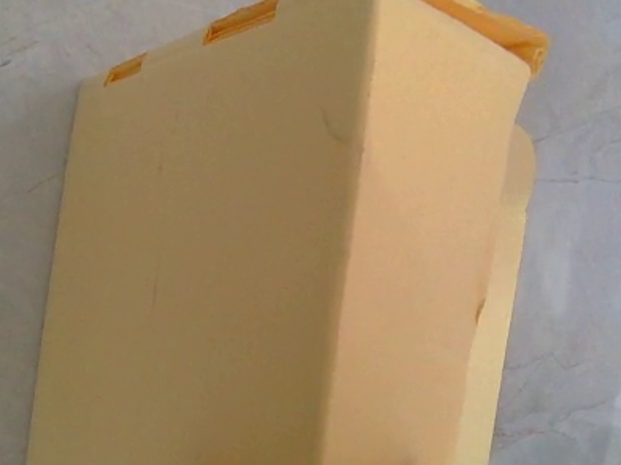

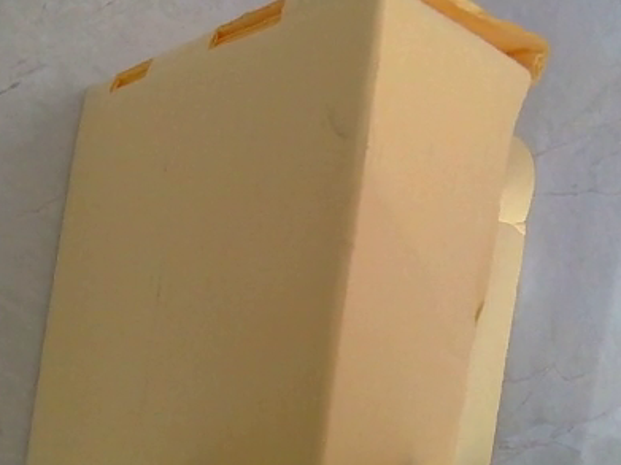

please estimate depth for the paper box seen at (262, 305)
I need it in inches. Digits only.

3.3

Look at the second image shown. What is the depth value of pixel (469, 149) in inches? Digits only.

3.5

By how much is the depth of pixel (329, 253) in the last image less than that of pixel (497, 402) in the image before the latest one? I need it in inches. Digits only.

7.6

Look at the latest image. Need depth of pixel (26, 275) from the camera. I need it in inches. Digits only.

5.8

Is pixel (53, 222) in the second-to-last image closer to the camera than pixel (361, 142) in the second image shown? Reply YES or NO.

NO

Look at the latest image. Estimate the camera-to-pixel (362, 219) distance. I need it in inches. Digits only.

3.0

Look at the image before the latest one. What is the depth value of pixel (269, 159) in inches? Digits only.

3.4

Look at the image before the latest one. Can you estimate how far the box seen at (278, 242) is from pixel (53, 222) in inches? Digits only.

3.5

